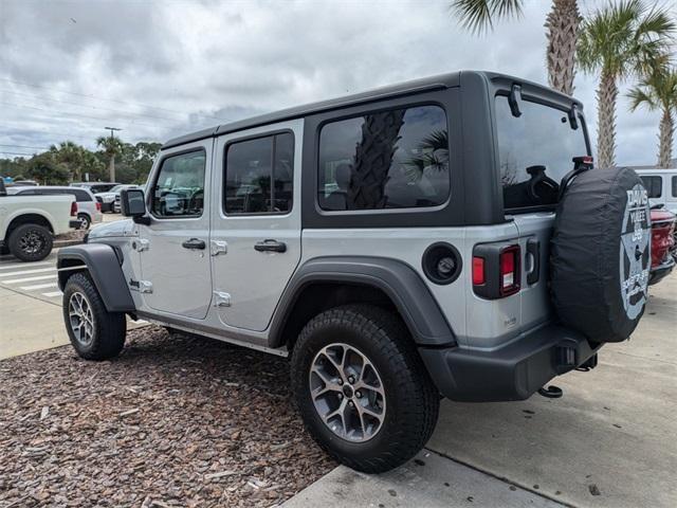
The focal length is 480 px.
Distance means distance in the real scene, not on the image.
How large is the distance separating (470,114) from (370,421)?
1581 mm

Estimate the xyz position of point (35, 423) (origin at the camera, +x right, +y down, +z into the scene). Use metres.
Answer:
(-1.98, 1.11, 3.17)

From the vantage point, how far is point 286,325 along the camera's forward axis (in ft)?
9.37

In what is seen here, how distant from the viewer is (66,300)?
14.8ft

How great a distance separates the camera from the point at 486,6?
24.9 ft

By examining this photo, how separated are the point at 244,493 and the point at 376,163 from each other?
1.78 metres

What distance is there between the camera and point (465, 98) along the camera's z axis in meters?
2.16

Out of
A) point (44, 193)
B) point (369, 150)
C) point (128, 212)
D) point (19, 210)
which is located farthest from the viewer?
point (44, 193)

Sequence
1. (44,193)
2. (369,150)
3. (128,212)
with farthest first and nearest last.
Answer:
1. (44,193)
2. (128,212)
3. (369,150)

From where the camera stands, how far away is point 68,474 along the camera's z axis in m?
2.59

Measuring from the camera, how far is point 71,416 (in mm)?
3256

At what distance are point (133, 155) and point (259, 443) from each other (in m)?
83.4

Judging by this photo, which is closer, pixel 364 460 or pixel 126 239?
pixel 364 460

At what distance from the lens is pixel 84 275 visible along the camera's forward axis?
4.29 m

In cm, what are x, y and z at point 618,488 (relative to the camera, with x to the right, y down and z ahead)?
(138, 116, 239)

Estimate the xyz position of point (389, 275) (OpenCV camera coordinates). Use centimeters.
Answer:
(24, 10, 228)

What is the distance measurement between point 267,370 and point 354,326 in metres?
1.87

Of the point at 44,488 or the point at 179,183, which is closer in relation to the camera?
the point at 44,488

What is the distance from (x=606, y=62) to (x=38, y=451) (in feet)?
38.4

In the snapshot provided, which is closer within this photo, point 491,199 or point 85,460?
point 491,199

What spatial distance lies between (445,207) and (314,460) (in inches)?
61.6

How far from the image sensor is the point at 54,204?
1121cm

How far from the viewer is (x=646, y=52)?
10.6m
